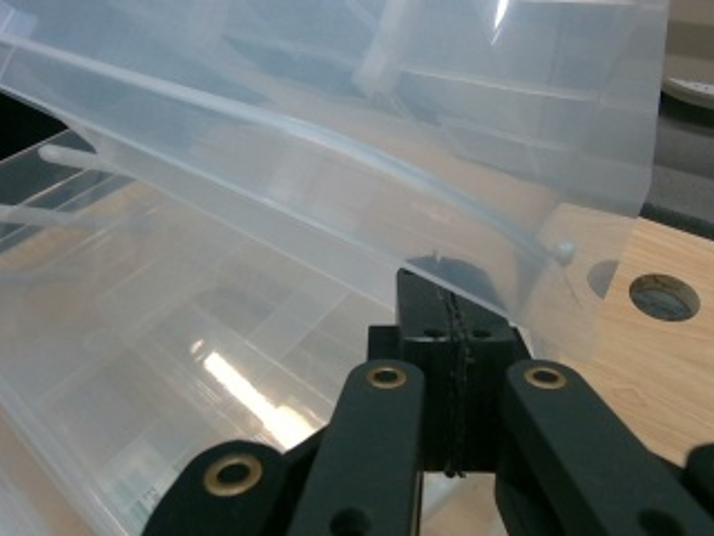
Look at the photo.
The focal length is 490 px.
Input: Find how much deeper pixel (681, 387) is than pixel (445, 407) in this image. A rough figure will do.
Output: 215 mm.
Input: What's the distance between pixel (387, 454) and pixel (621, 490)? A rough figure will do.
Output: 26 mm.
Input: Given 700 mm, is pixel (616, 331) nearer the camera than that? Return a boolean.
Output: True
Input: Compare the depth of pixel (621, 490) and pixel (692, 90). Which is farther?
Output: Pixel (692, 90).
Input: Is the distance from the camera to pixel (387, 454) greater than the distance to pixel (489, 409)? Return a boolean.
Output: False
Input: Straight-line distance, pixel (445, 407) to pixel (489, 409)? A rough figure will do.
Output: 8 mm.
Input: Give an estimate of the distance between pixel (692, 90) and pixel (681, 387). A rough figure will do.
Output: 1642 mm.
